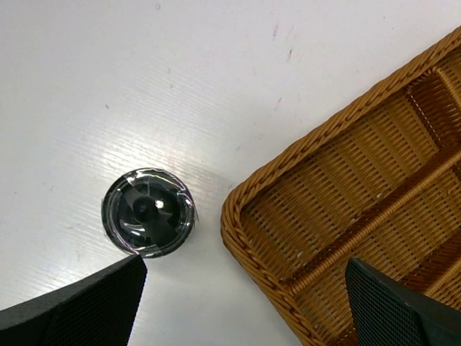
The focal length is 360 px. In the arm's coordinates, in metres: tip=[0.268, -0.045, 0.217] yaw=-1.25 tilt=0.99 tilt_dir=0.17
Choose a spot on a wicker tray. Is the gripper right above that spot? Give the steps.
Wicker tray: pixel (410, 217)
Going straight down, the gripper lands at: (206, 256)
Offset right in the picture ≈ 0.219 m
Offset up in the picture ≈ 0.043 m
Picture right, in the arm's axes = (cos(yaw), sin(yaw)) = (cos(-1.25), sin(-1.25)) = (0.315, -0.949)
Picture up, in the arm's axes = (-sin(yaw), cos(yaw)) = (0.949, 0.315)
Move = offset right * picture right + offset up * picture up = 0.219 * (0.315, -0.949) + 0.043 * (0.949, 0.315) = (0.110, -0.194) m
New position = tip + move = (0.268, -0.045) + (0.110, -0.194) = (0.378, -0.239) m
Length of the move = sqrt(0.110^2 + (-0.194)^2) = 0.223 m
Lined up (within 0.02 m)? 0.223 >= 0.02, so no
